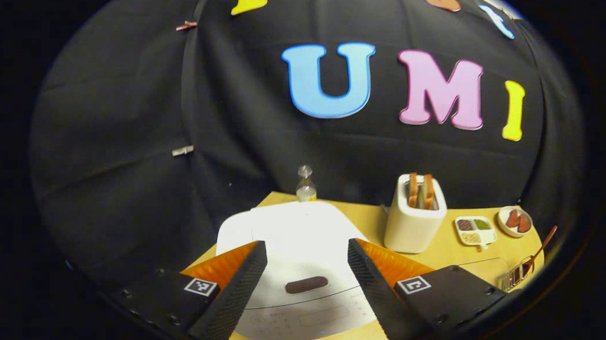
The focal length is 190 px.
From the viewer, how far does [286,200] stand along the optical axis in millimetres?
729

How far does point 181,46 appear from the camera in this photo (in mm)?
558

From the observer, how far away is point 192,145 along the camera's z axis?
2.549 ft

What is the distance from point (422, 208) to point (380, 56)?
1.805 feet

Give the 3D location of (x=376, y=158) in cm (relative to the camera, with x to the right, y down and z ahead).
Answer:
(26.6, -4.3, 63.8)

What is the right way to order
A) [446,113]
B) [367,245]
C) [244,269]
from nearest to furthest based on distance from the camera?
[244,269] < [367,245] < [446,113]

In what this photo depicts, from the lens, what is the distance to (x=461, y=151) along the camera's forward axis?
1.653 ft

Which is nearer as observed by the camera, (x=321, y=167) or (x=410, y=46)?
(x=410, y=46)

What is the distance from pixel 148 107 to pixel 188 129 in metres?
0.25

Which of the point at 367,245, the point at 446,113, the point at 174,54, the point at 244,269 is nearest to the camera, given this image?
the point at 244,269

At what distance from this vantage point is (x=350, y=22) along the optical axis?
1.441 ft

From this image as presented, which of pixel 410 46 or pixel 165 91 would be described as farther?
pixel 165 91

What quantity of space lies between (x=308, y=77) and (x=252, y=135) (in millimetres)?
343

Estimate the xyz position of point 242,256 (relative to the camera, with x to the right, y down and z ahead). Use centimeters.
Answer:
(-4.5, 7.4, 12.0)

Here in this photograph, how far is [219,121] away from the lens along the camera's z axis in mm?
757

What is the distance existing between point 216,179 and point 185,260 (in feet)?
1.82

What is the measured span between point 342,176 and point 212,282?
66.4 centimetres

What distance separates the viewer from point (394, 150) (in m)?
0.60

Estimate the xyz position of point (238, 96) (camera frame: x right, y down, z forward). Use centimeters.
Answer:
(-26.2, -33.9, 67.2)

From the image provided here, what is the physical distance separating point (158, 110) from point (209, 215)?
653 mm

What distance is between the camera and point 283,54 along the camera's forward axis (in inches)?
22.76

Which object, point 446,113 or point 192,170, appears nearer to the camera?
point 446,113

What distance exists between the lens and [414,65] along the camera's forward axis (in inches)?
17.49
